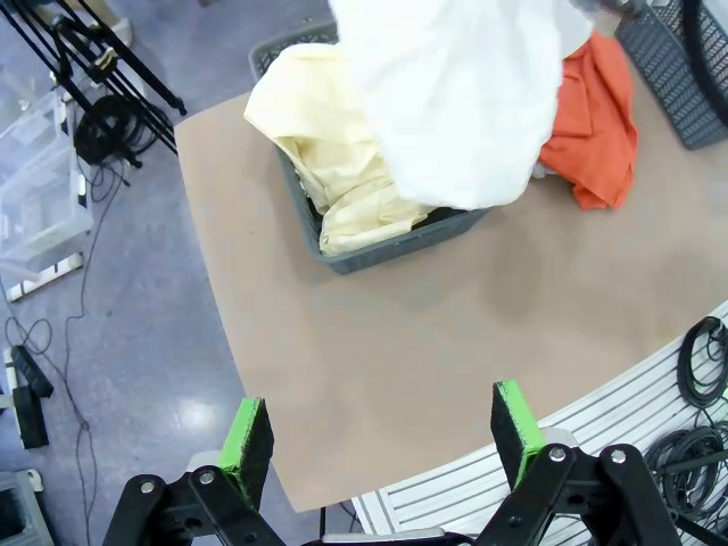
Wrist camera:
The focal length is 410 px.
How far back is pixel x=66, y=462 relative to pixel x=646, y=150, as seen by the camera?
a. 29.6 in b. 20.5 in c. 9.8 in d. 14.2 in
a
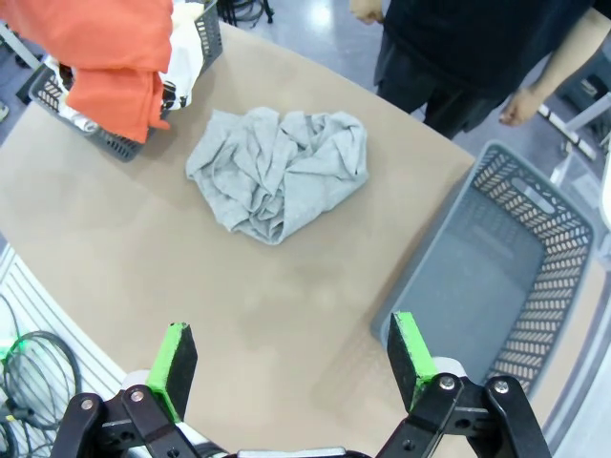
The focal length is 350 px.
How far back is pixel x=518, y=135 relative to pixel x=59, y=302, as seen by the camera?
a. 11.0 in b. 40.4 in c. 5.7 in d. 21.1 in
b
